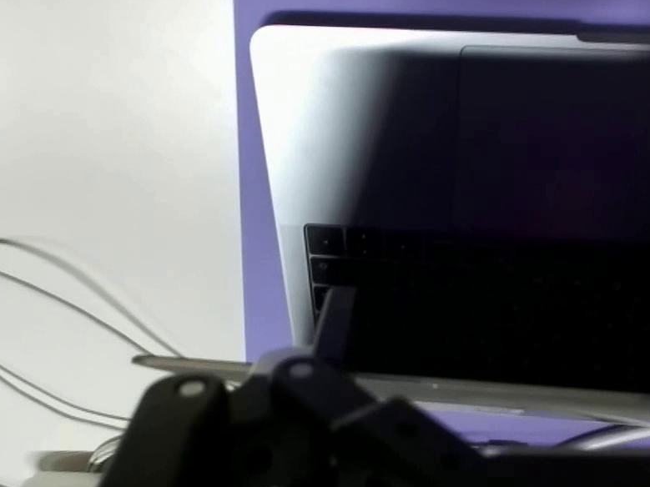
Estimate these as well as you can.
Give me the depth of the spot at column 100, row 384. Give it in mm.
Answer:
About 421 millimetres.
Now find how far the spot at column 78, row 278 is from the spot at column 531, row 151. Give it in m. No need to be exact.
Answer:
About 0.26 metres.
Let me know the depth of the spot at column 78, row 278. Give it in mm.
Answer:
About 367 millimetres.
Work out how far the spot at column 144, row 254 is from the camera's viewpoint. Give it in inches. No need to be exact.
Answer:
About 14 inches.
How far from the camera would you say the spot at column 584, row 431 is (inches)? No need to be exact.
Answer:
About 13 inches.
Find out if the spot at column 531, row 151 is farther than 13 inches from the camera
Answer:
No.
